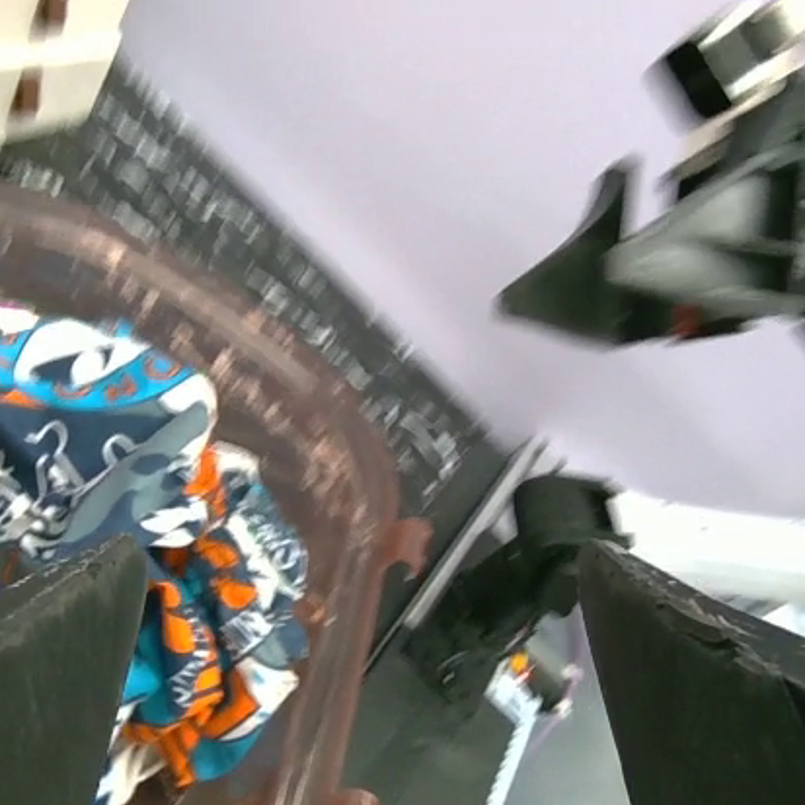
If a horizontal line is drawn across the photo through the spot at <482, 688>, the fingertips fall above it.
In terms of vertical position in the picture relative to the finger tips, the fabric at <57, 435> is further up.
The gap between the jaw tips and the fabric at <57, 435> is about 11 inches.
